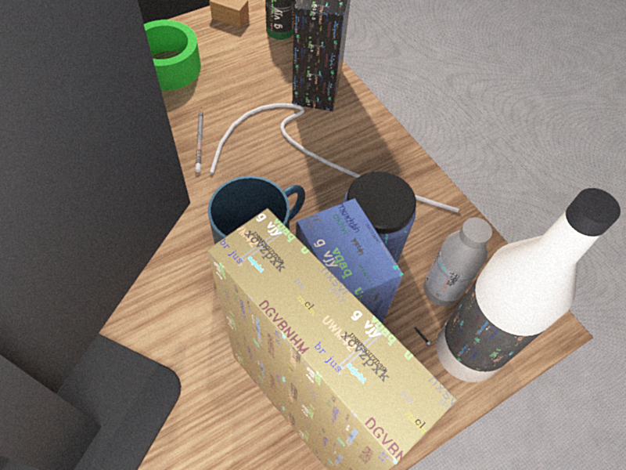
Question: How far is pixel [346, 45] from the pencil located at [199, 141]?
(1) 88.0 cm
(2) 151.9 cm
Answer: (2) 151.9 cm

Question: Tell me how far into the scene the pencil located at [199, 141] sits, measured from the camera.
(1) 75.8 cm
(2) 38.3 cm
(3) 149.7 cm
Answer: (1) 75.8 cm

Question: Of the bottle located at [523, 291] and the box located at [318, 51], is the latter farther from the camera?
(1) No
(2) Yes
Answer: (2) Yes

